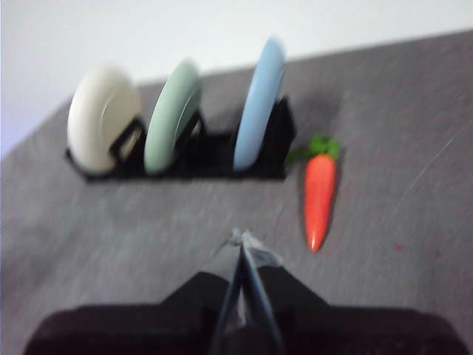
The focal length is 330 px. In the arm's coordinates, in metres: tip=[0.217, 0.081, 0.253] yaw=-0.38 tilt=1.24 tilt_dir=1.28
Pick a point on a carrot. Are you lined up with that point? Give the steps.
Carrot: at (319, 191)
Going straight down, the gripper lands: below the image
Gap right in the image ~ 0.052 m
Gap up in the image ~ 0.228 m
Image right, in the arm's axes = (cos(yaw), sin(yaw)) = (cos(-0.38), sin(-0.38)) = (0.929, -0.371)
Image up, in the arm's axes = (-sin(yaw), cos(yaw)) = (0.371, 0.929)
Move = gap right * image right + gap up * image up = 0.052 * (0.929, -0.371) + 0.228 * (0.371, 0.929) = (0.133, 0.193) m
Target = tip + move = (0.217, 0.081) + (0.133, 0.193) = (0.350, 0.274) m
Length of the move = sqrt(0.133**2 + 0.193**2) = 0.234 m
Lined up (within 0.02 m)? 0.234 >= 0.02, so no
